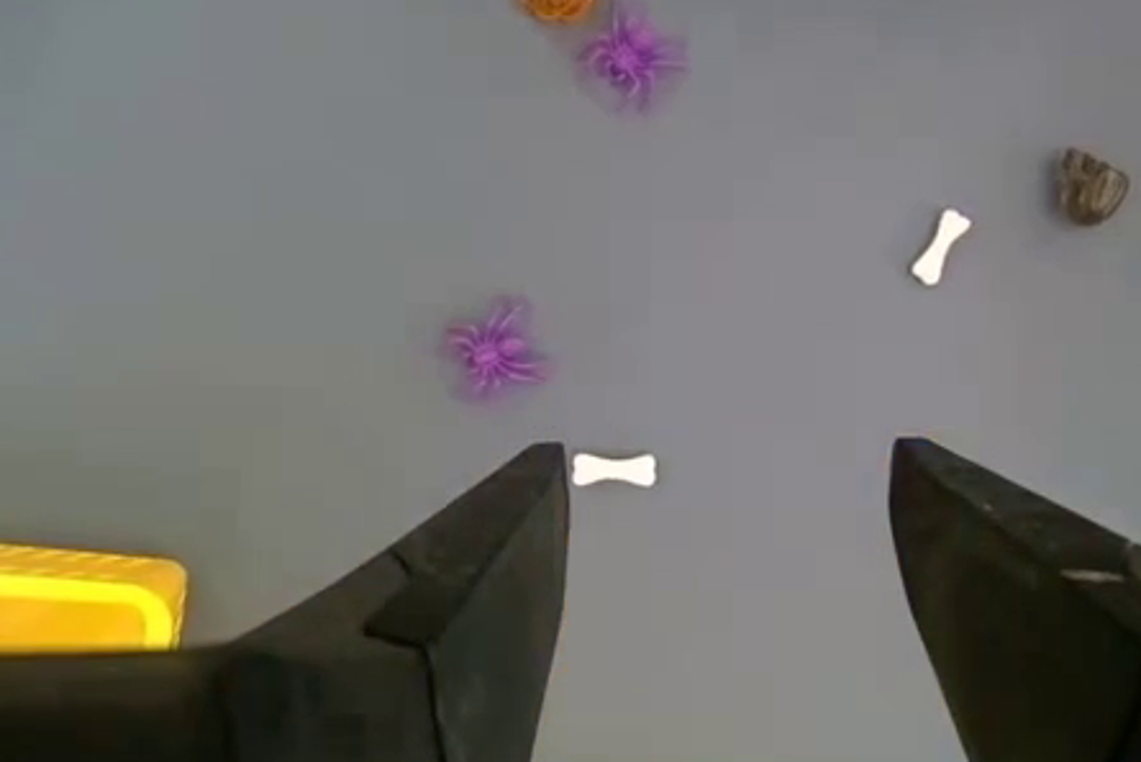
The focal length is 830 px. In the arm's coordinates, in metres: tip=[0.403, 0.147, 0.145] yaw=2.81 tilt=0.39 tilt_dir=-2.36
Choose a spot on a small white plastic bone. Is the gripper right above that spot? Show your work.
Small white plastic bone: at (611, 470)
Where the gripper would land: (600, 407)
Error right in the image ≈ 0.004 m
Error up in the image ≈ -0.020 m
Image right, in the arm's axes = (cos(yaw), sin(yaw)) = (cos(2.81), sin(2.81)) = (-0.946, 0.326)
Image up, in the arm's axes = (-sin(yaw), cos(yaw)) = (-0.326, -0.946)
Move = error right * image right + error up * image up = 0.004 * (-0.946, 0.326) + (-0.020) * (-0.326, -0.946) = (0.003, 0.020) m
Target = tip + move = (0.403, 0.147) + (0.003, 0.020) = (0.406, 0.167) m
Distance to move = sqrt(0.003^2 + 0.020^2) = 0.02022 m
Lined up (within 0.02 m)? 0.02022 >= 0.02, so no
